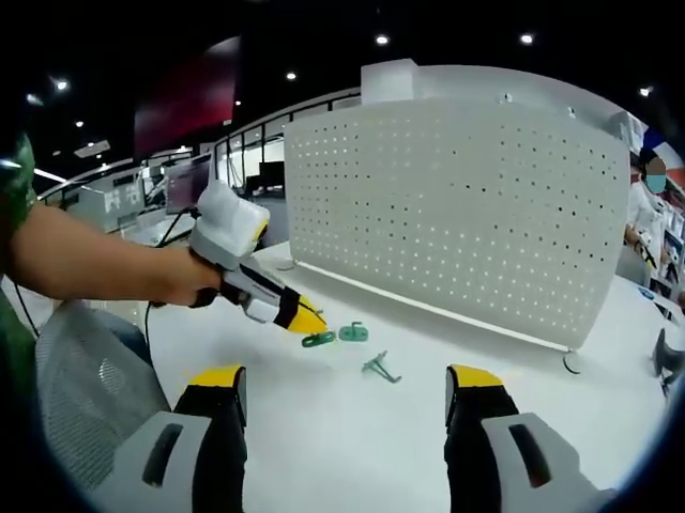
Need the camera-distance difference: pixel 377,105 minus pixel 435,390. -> The difference in camera distance, pixel 377,105 minus pixel 435,390, is 3.4 inches.
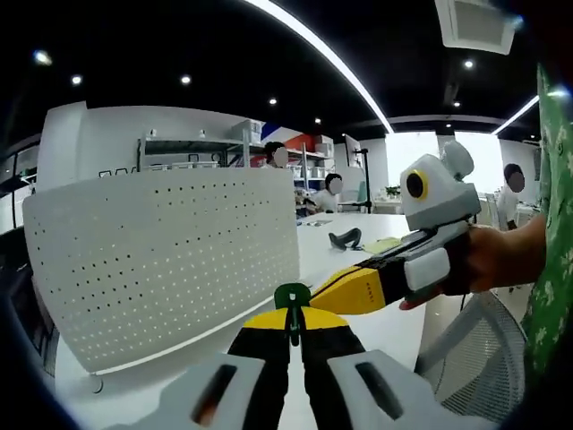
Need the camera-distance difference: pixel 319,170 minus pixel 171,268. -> The difference in camera distance, pixel 319,170 minus pixel 171,268, is 154.1 inches.
